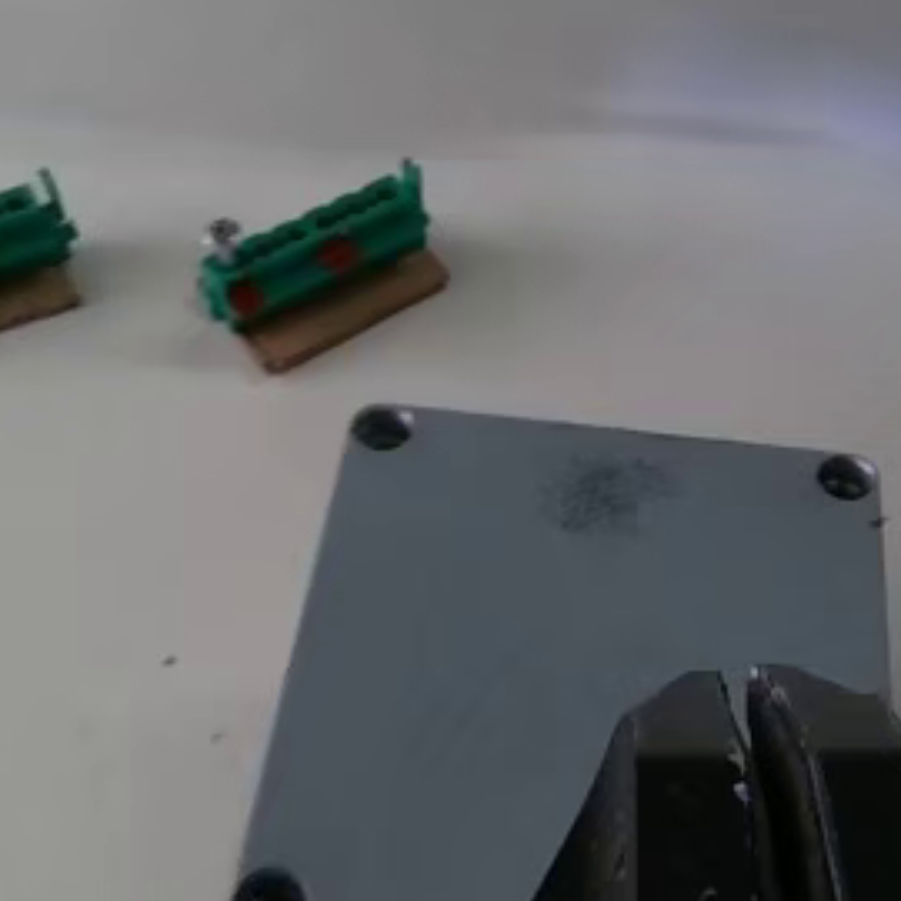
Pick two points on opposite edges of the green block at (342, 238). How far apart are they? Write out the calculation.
True size ≈ 4.7 cm
Edges: (209, 302), (423, 200)
Apparent size = √((423 - 209)² + (302 - 200)²) = 237 px
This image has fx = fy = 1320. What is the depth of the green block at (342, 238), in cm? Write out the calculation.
Depth = focal length × true size / apparent size = 1320 × 4.7 / 237 = 26.2 cm
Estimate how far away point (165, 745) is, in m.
0.21
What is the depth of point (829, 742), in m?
0.08
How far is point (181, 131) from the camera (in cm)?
29.2
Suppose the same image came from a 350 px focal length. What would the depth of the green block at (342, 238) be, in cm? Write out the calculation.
Depth = focal length × true size / apparent size = 350 × 4.7 / 237 = 6.9 cm
